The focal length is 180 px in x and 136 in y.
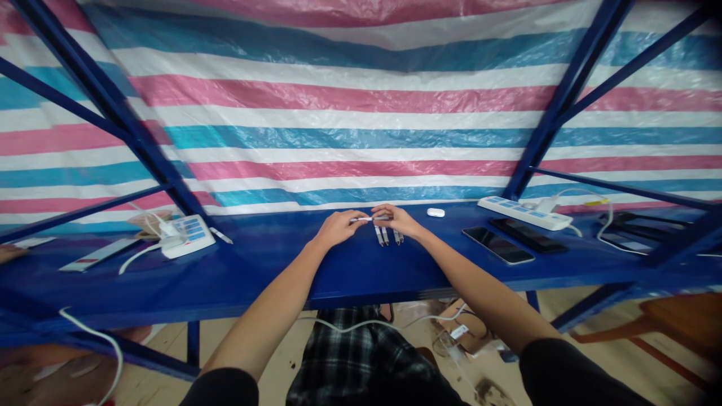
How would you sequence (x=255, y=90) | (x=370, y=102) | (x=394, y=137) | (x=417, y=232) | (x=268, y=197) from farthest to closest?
1. (x=268, y=197)
2. (x=394, y=137)
3. (x=370, y=102)
4. (x=255, y=90)
5. (x=417, y=232)

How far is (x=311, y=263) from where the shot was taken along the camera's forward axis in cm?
33.8

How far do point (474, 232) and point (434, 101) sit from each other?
2.391 feet

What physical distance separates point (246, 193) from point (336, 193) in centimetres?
31.9

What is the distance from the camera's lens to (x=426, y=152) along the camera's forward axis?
2.031ft

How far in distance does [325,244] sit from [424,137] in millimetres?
537

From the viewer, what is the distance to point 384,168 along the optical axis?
62.2 cm

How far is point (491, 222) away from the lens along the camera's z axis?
54.6 cm

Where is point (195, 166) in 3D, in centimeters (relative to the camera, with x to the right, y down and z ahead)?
(-52.1, -15.7, 55.7)

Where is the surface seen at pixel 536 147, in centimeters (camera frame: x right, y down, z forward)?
(55.8, -23.9, 56.2)

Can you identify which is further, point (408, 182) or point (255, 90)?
point (408, 182)

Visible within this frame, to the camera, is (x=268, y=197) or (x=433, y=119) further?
(x=268, y=197)

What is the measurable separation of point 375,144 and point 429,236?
40.7cm

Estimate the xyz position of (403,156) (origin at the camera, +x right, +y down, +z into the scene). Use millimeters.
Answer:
(150, -215, 613)

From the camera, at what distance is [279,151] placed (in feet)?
1.749

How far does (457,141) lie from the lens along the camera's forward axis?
591 millimetres

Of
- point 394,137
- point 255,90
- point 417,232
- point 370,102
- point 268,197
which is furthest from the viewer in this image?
point 268,197

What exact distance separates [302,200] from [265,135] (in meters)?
0.280

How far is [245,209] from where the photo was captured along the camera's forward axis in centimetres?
65.7

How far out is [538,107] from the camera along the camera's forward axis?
0.506m

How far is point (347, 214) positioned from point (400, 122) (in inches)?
16.62

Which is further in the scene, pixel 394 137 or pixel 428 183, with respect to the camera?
pixel 428 183

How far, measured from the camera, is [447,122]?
0.564 metres
